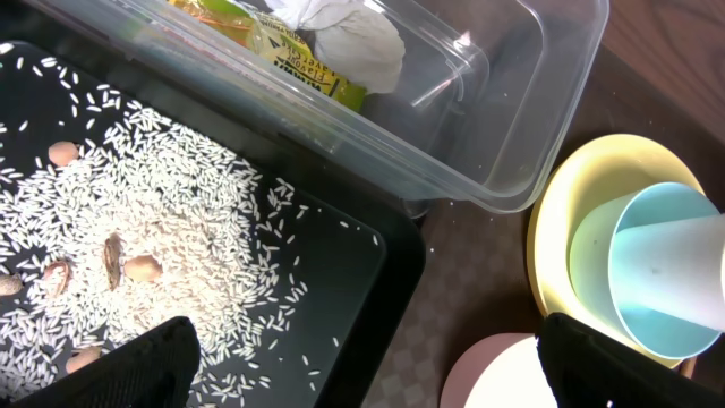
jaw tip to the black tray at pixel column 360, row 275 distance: 14.4 cm
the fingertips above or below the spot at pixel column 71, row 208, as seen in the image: below
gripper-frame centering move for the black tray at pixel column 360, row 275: 0.2 cm left, 7.4 cm down
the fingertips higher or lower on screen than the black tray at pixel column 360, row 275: lower
